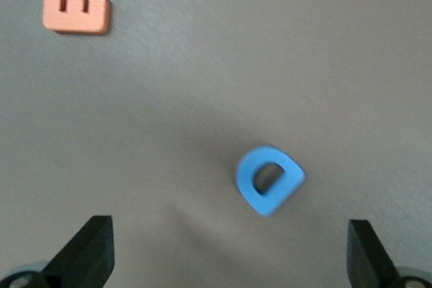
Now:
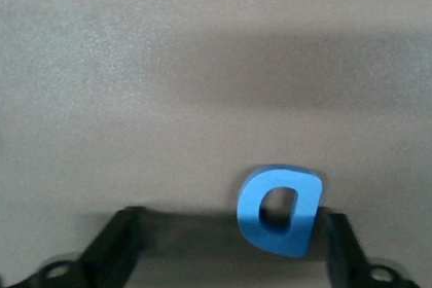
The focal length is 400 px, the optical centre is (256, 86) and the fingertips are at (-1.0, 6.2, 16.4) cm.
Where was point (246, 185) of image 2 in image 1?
[250, 153]
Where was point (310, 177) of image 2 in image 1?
[298, 168]
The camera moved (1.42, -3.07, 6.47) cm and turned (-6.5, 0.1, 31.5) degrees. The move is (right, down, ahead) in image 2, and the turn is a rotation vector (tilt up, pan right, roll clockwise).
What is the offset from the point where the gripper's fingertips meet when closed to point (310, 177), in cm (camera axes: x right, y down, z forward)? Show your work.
In image 1: (298, 168)
Lens distortion: small
Corrected for the turn = (298, 168) rotated by (6.5, -0.1, -31.5) degrees = (321, 91)
Parallax in y = 91 - 177 = -86 px
Pixels from centre = 91 - 86 = 5 px
Depth = (focal length · move down - pixels from centre · move ahead) / parallax = (400 · (-3.07) - 5 · 6.47) / (-86) = (-1228 - 32.35) / (-86) = -1260.35 / (-86) = 14.7 cm
Right of the camera = (x - centre x) · depth / focal length = (310 - 256) · 14.7 / 400 = 2.0 cm
Down from the camera = (y - centre y) · depth / focal length = (177 - 86) · 14.7 / 400 = 3.3 cm
From the fingertips = (right, down, depth) - fingertips = (2.0, 3.3, 14.7) - (-1.0, 6.2, 16.4) = (3.0, -2.9, -1.7) cm
Would the fingertips close on that exact spot? no
